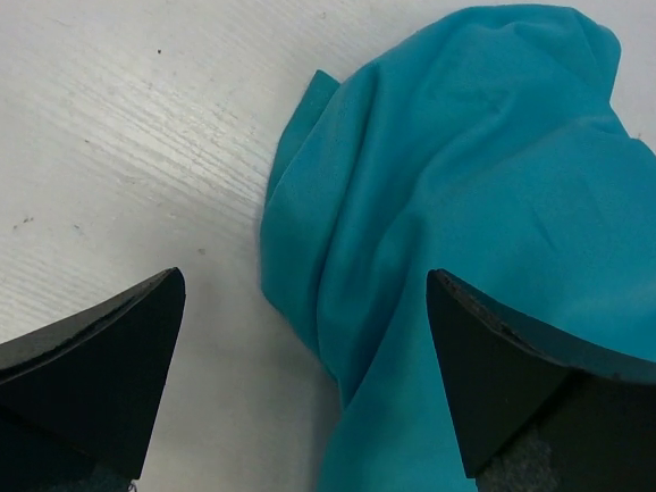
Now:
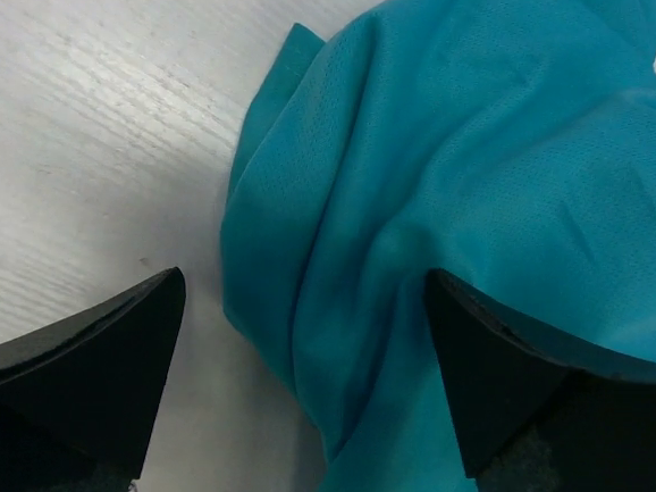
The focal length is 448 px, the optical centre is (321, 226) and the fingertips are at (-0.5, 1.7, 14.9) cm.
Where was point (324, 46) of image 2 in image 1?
[339, 87]
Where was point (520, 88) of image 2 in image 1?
[493, 115]
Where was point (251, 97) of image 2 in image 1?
[284, 125]
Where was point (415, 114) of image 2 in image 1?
[408, 135]
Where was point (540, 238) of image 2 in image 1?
[511, 231]
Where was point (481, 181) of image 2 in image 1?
[463, 188]
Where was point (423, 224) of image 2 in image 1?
[418, 222]
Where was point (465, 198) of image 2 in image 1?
[451, 201]
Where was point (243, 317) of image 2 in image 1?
[277, 297]
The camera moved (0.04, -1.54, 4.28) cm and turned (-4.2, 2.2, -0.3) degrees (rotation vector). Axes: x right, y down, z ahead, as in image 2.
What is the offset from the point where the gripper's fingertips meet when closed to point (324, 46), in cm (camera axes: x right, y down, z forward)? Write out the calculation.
In image 1: (339, 87)
Lens distortion: small
With the camera's turn undone = (339, 87) rotated by (4.2, -2.2, 0.3) degrees = (323, 50)
Parallax in y = 50 − 46 = 4 px, too small to triangulate
Estimated depth ≈ 15.0 cm
Right of the camera = (x − centre x) × depth ÷ focal length = (324 − 321) × 15.0 ÷ 448 = 0.1 cm
Down from the camera = (y − centre y) × depth ÷ focal length = (46 − 226) × 15.0 ÷ 448 = -6.0 cm
Offset = (right, down, depth) − fingertips = (0.1, -6.0, 15.0) − (-0.5, 1.7, 14.9) = (0.6, -7.7, 0.1) cm
Between the fingers? no
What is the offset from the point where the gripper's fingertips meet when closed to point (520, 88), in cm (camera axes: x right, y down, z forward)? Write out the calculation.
In image 1: (493, 115)
Lens distortion: small
With the camera's turn undone = (493, 115) rotated by (4.2, -2.2, 0.3) degrees = (478, 82)
Parallax in x = 478 − 520 = -42 px
Pixels from centre = 478 − 321 = 157 px
Depth = (focal length × move right − pixels from centre × move ahead) ÷ parallax = (448 × 0.04 − 157 × 4.28) ÷ (-42) = (17.92 − 671.96) ÷ (-42) = -654.04 ÷ (-42) = 15.6 cm
Right of the camera = (x − centre x) × depth ÷ focal length = (520 − 321) × 15.6 ÷ 448 = 6.9 cm
Down from the camera = (y − centre y) × depth ÷ focal length = (88 − 226) × 15.6 ÷ 448 = -4.8 cm
Offset = (right, down, depth) − fingertips = (6.9, -4.8, 15.6) − (-0.5, 1.7, 14.9) = (7.4, -6.5, 0.7) cm
Between the fingers? no
